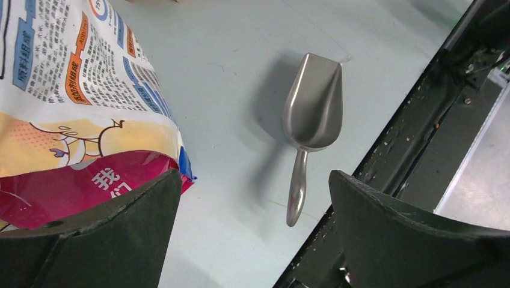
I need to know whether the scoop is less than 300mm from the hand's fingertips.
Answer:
Yes
